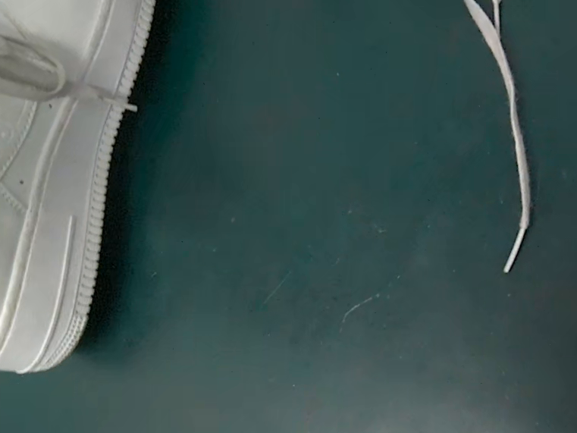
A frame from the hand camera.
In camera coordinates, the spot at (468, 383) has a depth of 198 millimeters.
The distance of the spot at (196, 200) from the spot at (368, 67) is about 122 millimeters.
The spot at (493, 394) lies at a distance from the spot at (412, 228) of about 79 millimeters.
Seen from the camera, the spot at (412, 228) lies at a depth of 232 millimeters.
